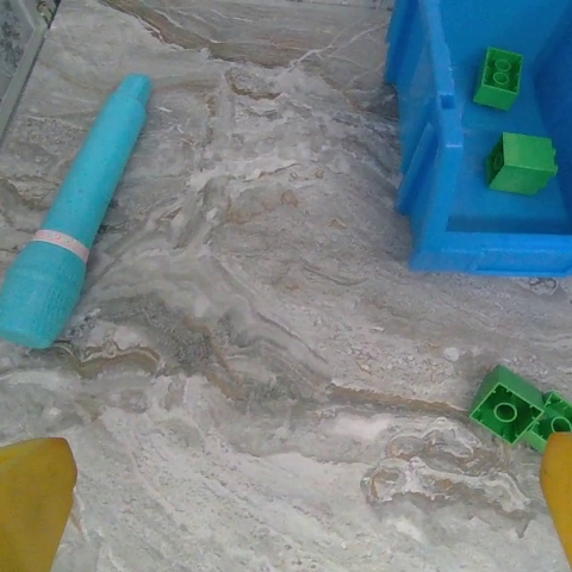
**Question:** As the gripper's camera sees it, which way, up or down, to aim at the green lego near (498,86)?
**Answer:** Up.

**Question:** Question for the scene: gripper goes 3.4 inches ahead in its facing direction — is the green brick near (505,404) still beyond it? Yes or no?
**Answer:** Yes.

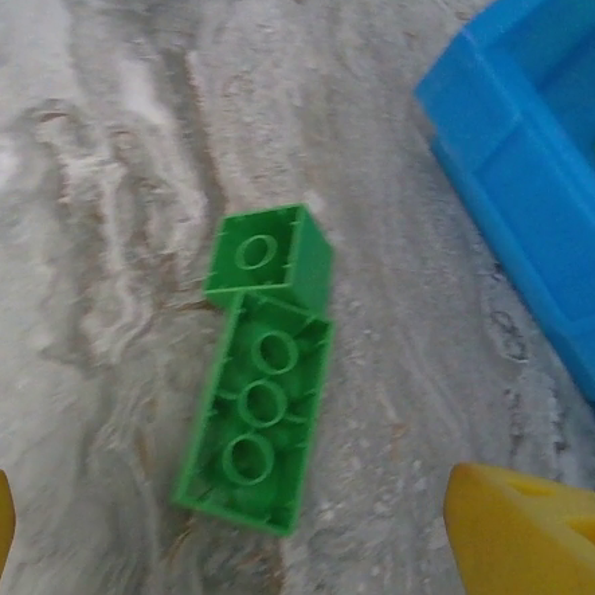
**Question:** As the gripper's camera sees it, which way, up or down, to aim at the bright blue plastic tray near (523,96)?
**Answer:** Up.

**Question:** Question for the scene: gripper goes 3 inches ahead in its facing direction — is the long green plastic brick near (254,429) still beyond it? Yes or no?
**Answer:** No.

